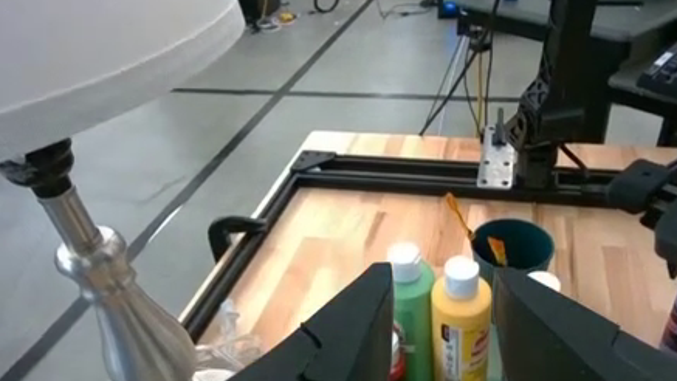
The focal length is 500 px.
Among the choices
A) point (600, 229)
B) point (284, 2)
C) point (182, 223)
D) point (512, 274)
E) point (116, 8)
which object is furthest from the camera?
point (284, 2)

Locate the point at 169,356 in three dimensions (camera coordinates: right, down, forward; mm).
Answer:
(-121, 121, 378)

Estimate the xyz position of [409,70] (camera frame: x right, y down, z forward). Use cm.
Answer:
(48.5, -80.6, 335.0)

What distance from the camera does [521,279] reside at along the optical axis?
0.305ft

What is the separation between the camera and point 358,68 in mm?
3448

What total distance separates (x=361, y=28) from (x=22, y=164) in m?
4.11

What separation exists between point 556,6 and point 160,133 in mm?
2742

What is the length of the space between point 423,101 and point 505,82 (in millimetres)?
533

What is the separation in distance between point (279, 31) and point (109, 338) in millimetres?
4198

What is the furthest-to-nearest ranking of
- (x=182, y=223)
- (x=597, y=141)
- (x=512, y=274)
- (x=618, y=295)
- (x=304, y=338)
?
(x=182, y=223) → (x=597, y=141) → (x=618, y=295) → (x=512, y=274) → (x=304, y=338)

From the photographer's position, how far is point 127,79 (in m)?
0.20

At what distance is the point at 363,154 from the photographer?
2.832 ft

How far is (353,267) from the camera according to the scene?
0.64 m

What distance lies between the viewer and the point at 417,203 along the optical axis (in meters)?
0.74

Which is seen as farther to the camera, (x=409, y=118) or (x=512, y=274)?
(x=409, y=118)

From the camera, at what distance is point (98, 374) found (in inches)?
64.26

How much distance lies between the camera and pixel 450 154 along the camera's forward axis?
32.67 inches

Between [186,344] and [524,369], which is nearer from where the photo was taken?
[524,369]

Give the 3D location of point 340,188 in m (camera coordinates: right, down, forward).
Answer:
(0.005, -0.004, 0.795)

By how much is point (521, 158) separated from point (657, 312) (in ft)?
0.87

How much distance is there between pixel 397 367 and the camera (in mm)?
422

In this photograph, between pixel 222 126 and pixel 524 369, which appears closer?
pixel 524 369

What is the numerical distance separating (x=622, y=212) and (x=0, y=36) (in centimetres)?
69.7
